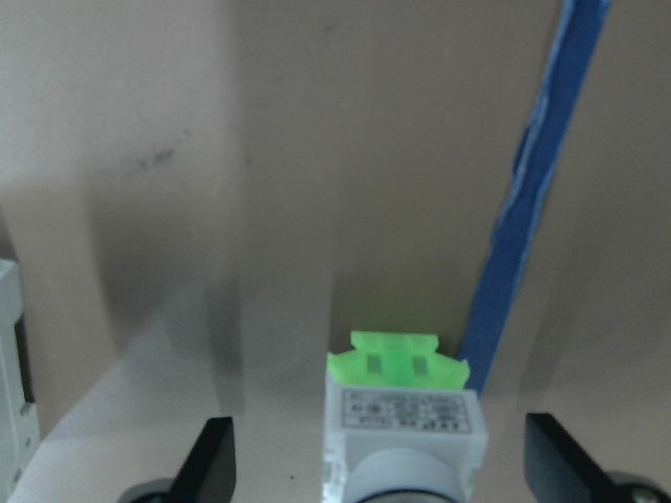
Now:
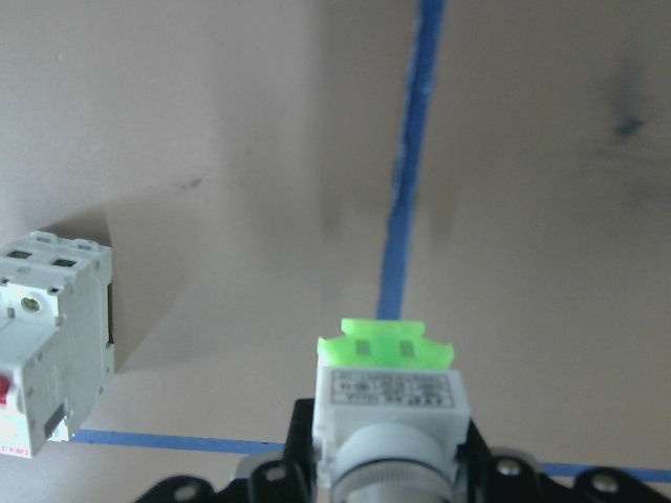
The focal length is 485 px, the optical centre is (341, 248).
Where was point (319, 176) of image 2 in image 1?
[386, 150]
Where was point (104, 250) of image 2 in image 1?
[5, 269]
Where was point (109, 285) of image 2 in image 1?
[18, 322]
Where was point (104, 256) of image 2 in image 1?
[5, 277]
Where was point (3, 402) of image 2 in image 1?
out of view
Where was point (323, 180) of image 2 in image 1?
[393, 157]
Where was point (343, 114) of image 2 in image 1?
[445, 35]
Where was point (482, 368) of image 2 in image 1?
[589, 431]
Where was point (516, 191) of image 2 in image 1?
out of view
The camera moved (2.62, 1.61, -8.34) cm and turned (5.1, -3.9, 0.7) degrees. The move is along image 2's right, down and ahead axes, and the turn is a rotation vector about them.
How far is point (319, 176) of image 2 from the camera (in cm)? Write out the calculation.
In image 1: (386, 150)
Lens distortion: small
Corrected for the turn = (386, 150) rotated by (-5.1, 3.9, -0.7) degrees = (418, 193)
Disparity in x = 418 - 319 = 99 px
Pixels from centre = 418 - 341 = 77 px
Depth = (focal length * move right - pixels from centre * move ahead) / disparity = (485 * 2.62 - 77 * (-8.34)) / 99 = (1270.7 - (-642.18)) / 99 = 1912.88 / 99 = 19.3 cm
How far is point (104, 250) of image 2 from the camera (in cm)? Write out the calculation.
In image 1: (5, 269)
Lens distortion: small
Corrected for the turn = (5, 269) rotated by (-5.1, 3.9, -0.7) degrees = (50, 314)
Disparity in y = 314 - 250 = 64 px
Pixels from centre = 314 - 248 = 66 px
Depth = (focal length * move down - pixels from centre * move ahead) / disparity = (485 * 1.61 - 66 * (-8.34)) / 64 = (780.85 - (-550.44)) / 64 = 1331.29 / 64 = 20.8 cm
